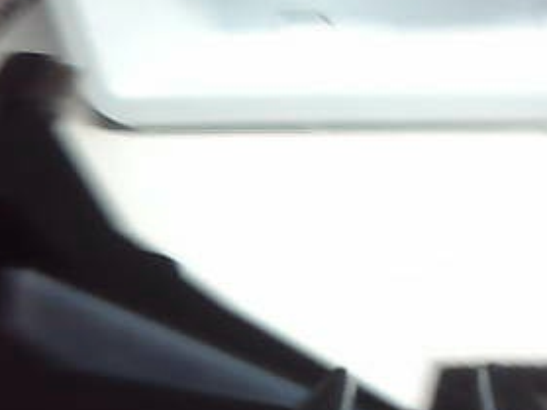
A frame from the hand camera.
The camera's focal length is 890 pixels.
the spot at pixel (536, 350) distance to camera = 8.3 inches
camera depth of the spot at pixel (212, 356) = 5.0 inches
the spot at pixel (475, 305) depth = 9.0 inches
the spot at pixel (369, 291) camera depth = 9.6 inches
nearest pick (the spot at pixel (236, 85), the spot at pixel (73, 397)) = the spot at pixel (73, 397)
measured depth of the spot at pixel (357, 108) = 11.9 inches
